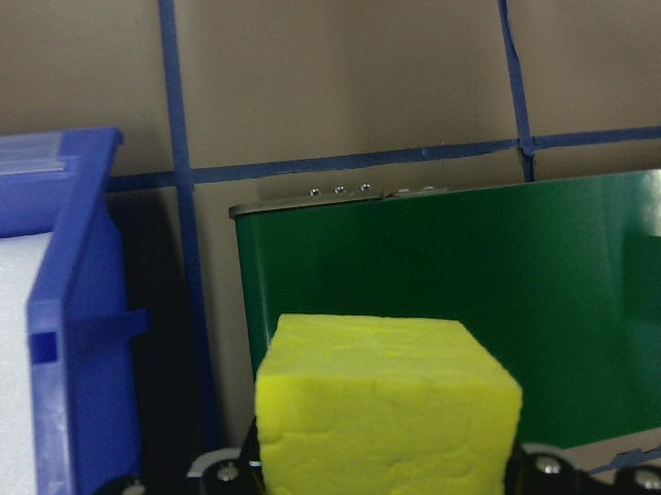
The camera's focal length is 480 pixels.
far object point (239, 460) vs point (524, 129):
point (524, 129)
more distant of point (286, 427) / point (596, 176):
point (596, 176)
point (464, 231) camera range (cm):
26.0
